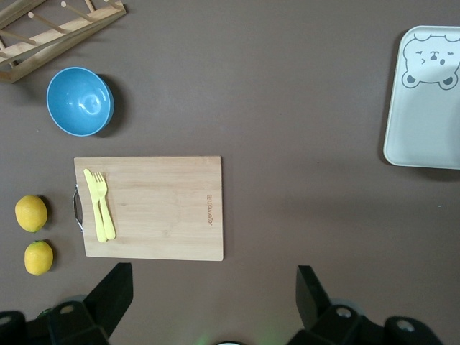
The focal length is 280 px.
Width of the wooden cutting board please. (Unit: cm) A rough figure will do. 33cm
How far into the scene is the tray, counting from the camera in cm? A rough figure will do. 55cm
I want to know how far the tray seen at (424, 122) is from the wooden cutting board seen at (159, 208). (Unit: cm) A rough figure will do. 58cm
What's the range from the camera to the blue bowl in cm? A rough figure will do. 58cm
